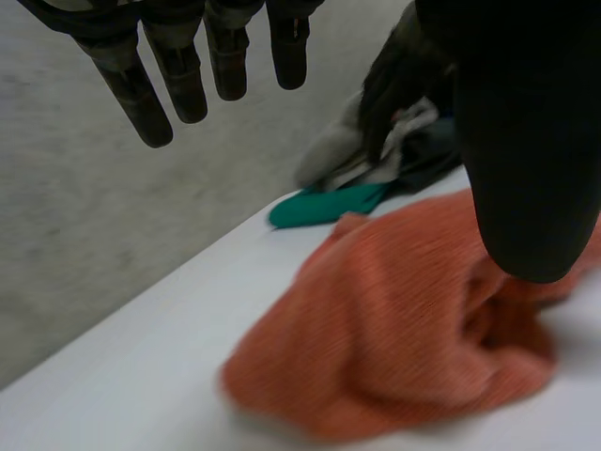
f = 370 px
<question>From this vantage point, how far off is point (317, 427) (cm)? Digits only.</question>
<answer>21.5</answer>
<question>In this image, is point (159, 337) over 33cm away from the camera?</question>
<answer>yes</answer>
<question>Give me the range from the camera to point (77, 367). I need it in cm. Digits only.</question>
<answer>49.0</answer>
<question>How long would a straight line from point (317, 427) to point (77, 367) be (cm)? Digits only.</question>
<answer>42.0</answer>
